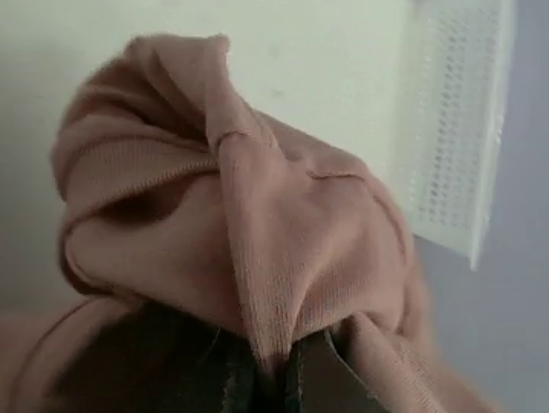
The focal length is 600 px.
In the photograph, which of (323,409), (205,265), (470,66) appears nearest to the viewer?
(323,409)

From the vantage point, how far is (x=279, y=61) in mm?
406

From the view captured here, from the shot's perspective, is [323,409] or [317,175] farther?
[317,175]

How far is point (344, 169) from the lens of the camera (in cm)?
14.0

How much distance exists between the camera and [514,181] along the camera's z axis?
2.875 feet

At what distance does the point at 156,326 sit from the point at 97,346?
1.3cm

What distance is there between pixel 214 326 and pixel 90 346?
0.089 feet

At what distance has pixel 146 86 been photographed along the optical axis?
13.9 cm

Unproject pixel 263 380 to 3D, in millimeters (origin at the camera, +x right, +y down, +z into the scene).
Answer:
(-2, 28, 95)

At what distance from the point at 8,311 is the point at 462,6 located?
1.928ft

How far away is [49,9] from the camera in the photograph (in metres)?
0.220

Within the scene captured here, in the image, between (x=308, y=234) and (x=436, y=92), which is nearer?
(x=308, y=234)

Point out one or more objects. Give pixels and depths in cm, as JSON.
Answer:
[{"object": "cloth", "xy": [246, 217], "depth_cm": 10.7}]

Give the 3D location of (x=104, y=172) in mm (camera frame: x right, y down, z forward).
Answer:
(-36, -7, 129)

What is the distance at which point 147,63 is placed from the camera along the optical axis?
13.5cm

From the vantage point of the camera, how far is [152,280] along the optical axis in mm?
116

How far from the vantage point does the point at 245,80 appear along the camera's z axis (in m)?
0.364
